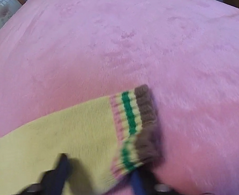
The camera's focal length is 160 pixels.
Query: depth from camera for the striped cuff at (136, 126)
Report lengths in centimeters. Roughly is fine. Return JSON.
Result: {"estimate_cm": 11}
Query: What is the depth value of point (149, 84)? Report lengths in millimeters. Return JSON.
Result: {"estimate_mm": 125}
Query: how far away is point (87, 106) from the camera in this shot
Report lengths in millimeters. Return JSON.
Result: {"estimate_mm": 137}
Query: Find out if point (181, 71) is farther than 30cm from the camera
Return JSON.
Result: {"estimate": false}
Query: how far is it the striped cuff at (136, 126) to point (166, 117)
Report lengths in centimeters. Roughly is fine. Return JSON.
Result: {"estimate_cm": 2}
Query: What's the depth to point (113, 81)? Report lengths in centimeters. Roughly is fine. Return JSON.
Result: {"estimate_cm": 14}
